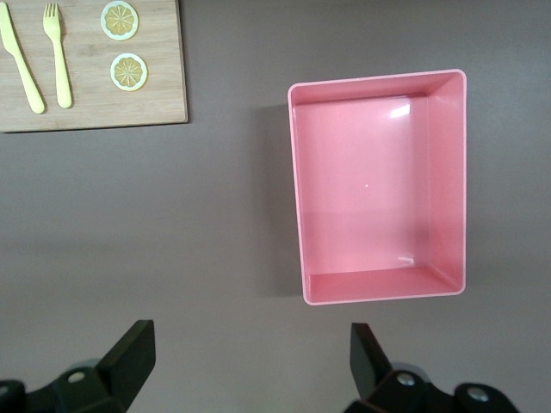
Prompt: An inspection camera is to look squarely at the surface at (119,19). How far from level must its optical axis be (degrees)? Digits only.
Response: 89

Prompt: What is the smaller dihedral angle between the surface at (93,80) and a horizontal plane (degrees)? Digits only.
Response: 1

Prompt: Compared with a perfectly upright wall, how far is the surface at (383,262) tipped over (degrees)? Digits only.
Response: 90

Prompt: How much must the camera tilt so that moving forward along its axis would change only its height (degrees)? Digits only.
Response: 9

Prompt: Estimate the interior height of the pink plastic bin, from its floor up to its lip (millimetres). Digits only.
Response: 98

